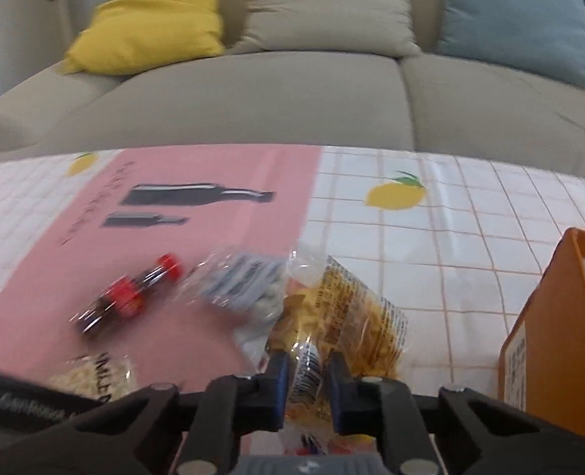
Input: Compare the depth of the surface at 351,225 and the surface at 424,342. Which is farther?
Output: The surface at 351,225.
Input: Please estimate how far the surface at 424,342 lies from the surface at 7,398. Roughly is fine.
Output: ~0.24 m.
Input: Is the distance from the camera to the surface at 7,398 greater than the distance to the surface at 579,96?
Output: No.
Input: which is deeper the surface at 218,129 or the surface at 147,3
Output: The surface at 147,3.
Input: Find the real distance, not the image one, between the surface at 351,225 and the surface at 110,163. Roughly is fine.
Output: ~0.36 m.
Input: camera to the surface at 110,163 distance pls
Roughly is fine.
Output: ~0.49 m.
